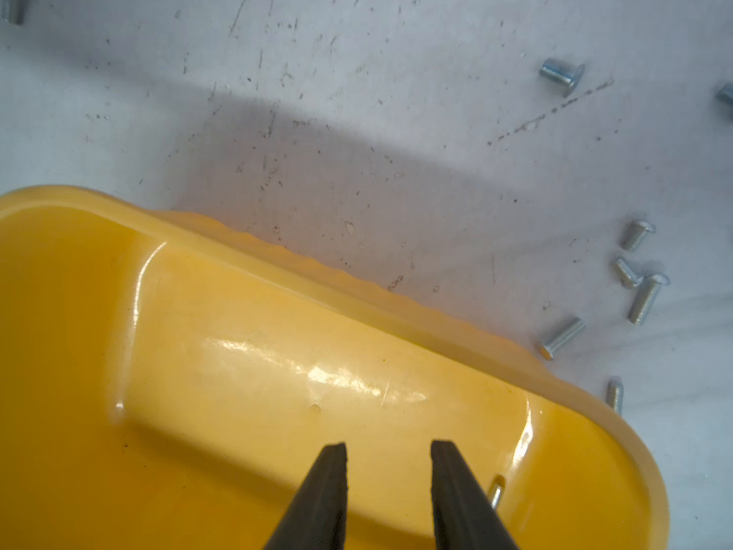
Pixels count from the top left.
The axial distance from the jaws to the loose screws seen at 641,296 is 7.0 centimeters.
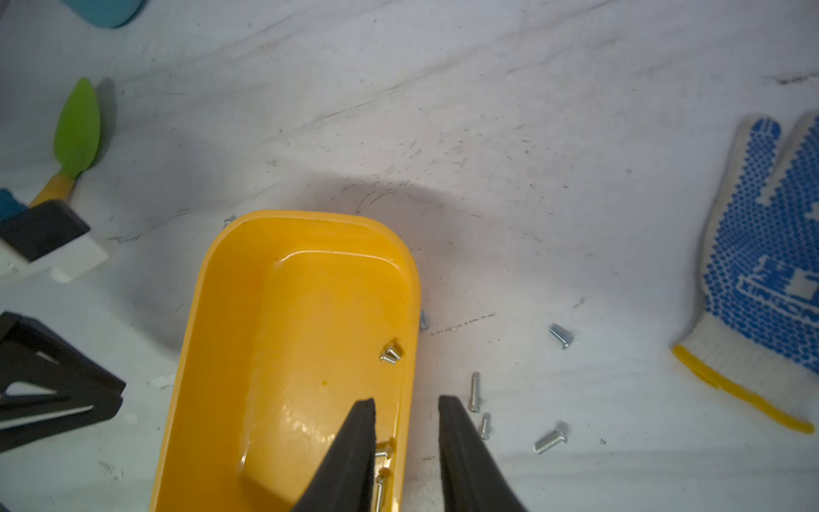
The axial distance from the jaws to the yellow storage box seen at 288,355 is 12.7 centimeters.
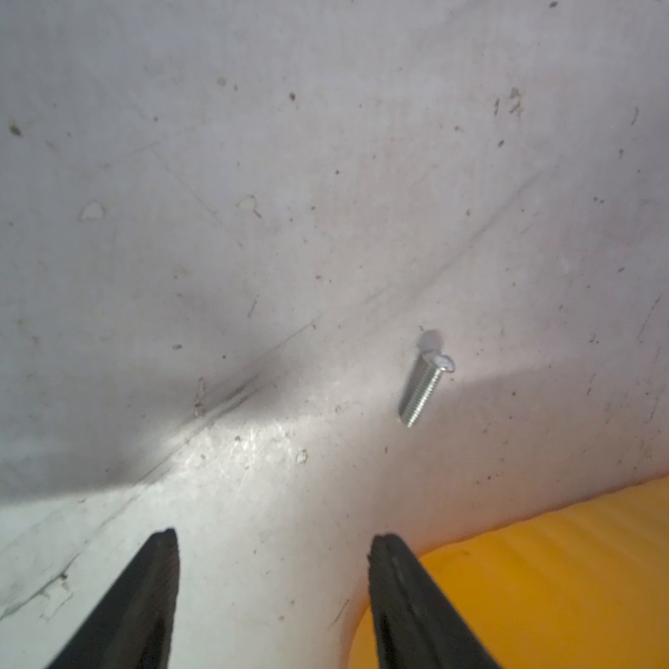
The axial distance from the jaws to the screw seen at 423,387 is 4.1 centimeters.
